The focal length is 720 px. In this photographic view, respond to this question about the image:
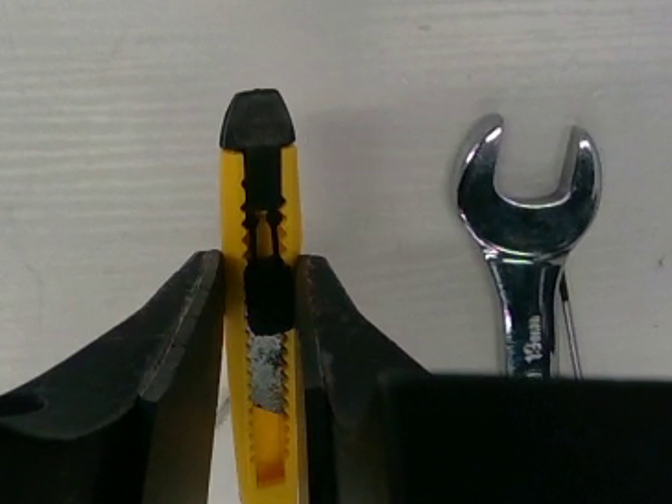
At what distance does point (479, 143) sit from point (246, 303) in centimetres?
7.6

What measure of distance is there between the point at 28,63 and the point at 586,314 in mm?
159

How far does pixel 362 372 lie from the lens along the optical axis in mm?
87

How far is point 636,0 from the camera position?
175 mm

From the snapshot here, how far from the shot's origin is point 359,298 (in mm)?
195

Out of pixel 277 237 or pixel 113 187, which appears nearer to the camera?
pixel 277 237

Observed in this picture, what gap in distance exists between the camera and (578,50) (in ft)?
0.584

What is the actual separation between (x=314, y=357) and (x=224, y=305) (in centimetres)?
5.5

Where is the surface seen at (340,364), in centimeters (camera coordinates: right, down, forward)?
(0.0, 1.3, 8.9)

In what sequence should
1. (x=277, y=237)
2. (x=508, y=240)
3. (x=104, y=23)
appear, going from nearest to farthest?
(x=277, y=237) < (x=104, y=23) < (x=508, y=240)

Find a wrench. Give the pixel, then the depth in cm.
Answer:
(528,233), 18.9 cm

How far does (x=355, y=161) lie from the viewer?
0.600 feet

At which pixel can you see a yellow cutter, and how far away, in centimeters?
[261,344], 14.5 centimeters

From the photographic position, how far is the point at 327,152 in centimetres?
18.2

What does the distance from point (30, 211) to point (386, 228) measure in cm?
9.2

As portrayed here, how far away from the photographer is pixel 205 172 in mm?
181

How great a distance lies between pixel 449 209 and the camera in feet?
0.620

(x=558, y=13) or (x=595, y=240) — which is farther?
(x=595, y=240)

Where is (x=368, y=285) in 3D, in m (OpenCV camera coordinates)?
(0.008, 0.009, 0.194)
